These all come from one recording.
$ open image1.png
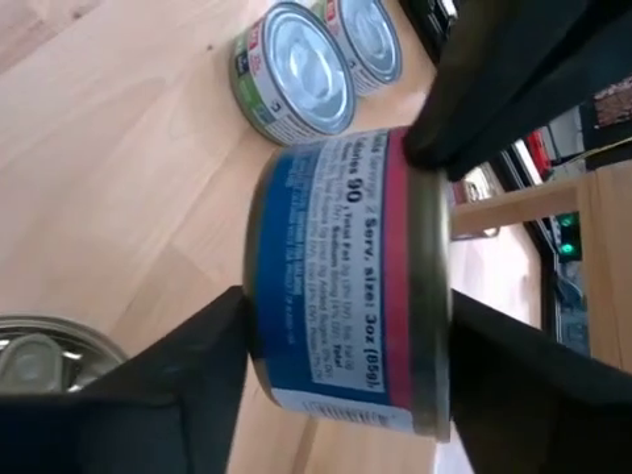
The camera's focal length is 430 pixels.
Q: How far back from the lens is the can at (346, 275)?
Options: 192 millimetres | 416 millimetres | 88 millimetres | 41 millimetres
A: 88 millimetres
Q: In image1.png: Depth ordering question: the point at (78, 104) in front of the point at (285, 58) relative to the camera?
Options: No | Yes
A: Yes
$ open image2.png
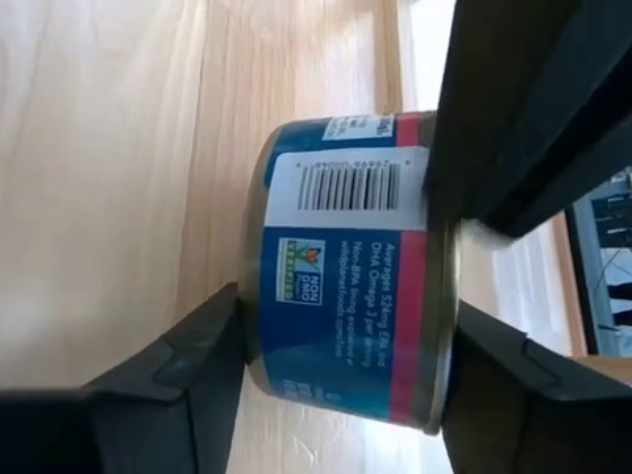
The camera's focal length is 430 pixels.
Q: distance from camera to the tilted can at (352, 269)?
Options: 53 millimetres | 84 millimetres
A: 84 millimetres
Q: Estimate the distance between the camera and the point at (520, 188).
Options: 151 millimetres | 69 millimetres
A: 69 millimetres
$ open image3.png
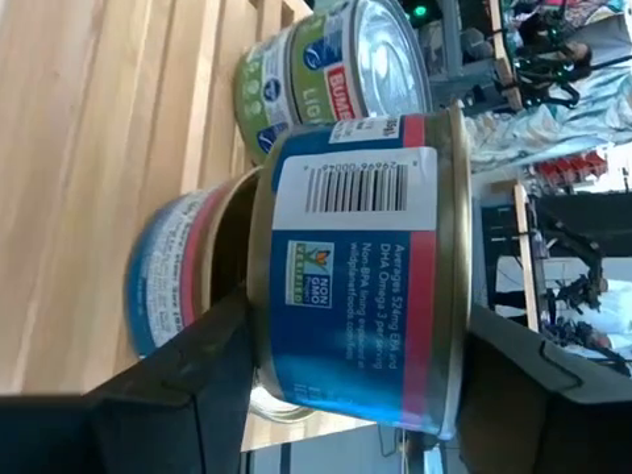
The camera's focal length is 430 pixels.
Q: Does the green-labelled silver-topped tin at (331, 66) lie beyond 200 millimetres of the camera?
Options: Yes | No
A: No
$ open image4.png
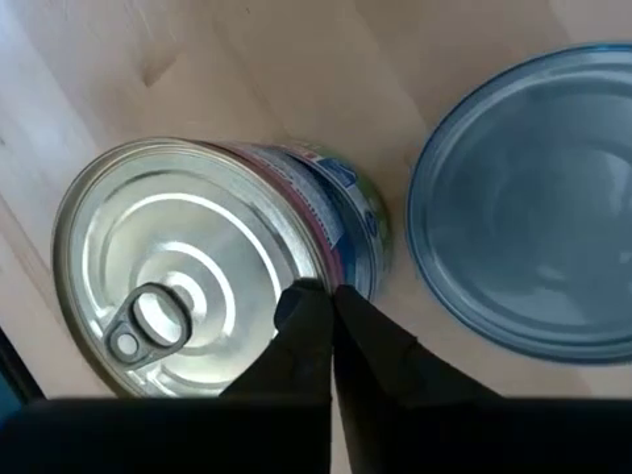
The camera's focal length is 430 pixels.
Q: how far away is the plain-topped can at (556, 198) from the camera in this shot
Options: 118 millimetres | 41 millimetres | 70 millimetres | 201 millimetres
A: 118 millimetres
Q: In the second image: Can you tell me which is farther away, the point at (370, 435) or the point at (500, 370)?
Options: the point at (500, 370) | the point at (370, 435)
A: the point at (370, 435)
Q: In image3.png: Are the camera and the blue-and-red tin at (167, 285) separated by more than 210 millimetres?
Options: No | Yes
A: No
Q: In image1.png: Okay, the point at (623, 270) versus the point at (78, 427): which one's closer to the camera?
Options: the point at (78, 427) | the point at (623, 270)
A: the point at (78, 427)
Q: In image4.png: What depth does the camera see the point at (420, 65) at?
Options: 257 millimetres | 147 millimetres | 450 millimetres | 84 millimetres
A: 147 millimetres
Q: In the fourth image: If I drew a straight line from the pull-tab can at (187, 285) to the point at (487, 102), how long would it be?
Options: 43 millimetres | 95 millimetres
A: 95 millimetres
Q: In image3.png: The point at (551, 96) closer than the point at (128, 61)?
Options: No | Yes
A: No
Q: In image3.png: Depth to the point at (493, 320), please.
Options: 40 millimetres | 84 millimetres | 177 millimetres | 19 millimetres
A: 84 millimetres
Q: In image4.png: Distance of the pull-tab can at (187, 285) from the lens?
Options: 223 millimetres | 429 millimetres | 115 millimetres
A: 115 millimetres
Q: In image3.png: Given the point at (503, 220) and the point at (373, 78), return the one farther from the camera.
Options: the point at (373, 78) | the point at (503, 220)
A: the point at (503, 220)
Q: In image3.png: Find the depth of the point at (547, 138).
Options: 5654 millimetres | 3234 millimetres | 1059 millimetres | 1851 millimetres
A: 3234 millimetres
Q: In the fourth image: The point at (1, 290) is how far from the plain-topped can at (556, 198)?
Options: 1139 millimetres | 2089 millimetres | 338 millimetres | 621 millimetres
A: 338 millimetres
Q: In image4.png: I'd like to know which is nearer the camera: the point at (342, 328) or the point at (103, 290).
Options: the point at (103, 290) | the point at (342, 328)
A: the point at (342, 328)
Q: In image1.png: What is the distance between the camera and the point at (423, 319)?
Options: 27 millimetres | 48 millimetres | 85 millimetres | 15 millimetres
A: 85 millimetres
